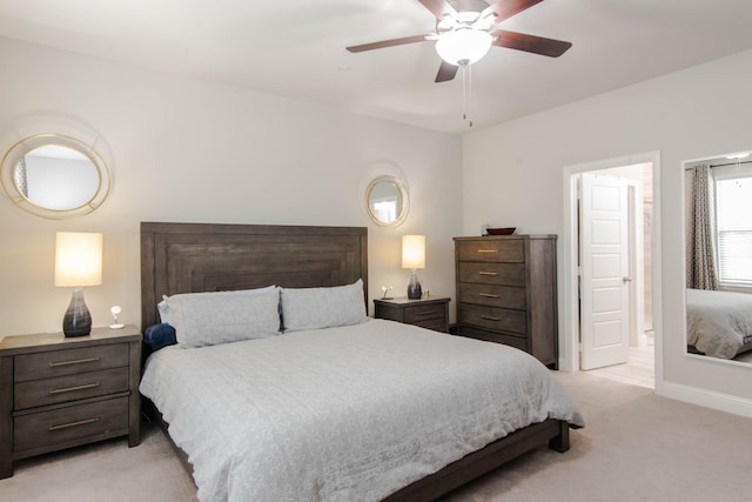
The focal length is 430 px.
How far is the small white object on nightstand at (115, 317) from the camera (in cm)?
300.4
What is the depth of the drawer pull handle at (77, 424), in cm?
258.0
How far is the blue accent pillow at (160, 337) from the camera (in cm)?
295.9
